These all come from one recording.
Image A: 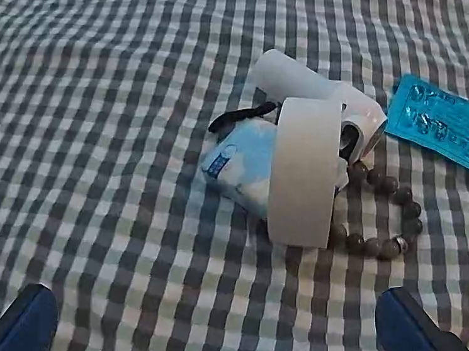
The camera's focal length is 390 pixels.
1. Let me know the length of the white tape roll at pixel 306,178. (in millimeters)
approx. 74 millimetres
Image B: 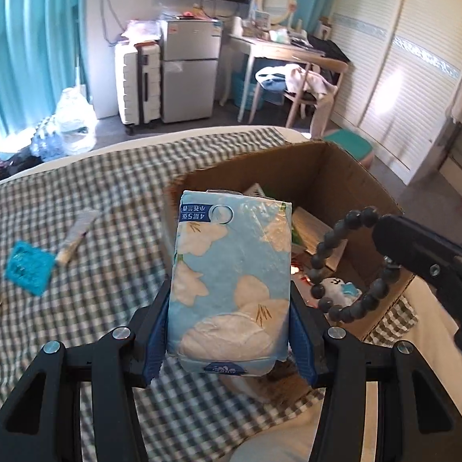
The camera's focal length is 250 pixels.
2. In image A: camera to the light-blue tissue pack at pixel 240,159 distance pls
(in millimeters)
approx. 222 millimetres
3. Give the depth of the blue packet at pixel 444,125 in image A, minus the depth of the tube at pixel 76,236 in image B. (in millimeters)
-84 millimetres
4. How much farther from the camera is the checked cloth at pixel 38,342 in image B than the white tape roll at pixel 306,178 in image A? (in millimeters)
61 millimetres
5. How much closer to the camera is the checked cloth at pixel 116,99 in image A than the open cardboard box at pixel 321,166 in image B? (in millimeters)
87 millimetres
